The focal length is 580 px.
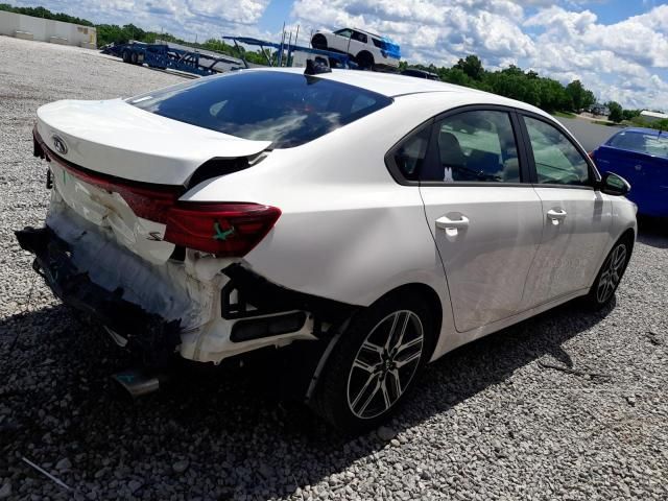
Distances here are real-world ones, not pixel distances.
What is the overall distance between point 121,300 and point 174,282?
0.26 meters

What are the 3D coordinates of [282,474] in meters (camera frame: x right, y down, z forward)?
(-0.22, 0.97, 2.52)

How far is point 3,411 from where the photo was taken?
102 inches

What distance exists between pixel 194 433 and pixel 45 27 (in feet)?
161

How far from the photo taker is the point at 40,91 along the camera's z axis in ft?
43.4

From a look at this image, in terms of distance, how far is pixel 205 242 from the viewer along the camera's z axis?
205cm

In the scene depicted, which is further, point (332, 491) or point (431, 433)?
point (431, 433)

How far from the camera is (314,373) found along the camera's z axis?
97.3 inches

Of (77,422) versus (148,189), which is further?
(77,422)

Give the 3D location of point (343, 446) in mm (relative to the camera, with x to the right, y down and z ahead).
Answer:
(48, 939, 2787)

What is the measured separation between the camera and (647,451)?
10.5 ft

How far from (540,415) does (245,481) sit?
181 cm

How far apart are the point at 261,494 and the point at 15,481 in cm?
95

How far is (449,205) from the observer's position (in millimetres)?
2814

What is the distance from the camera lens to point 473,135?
325 centimetres

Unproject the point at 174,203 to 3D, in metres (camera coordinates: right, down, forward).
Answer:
(-0.57, -0.17, 2.09)

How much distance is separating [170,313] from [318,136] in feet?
3.16

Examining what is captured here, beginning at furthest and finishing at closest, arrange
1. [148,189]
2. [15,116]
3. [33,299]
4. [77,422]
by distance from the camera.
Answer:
[15,116] > [33,299] > [77,422] > [148,189]

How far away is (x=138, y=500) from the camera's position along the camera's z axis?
2250 millimetres

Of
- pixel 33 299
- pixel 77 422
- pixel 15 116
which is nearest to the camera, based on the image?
pixel 77 422

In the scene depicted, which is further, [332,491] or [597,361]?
[597,361]

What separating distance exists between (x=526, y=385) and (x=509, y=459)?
0.84 m

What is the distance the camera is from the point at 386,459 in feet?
9.03
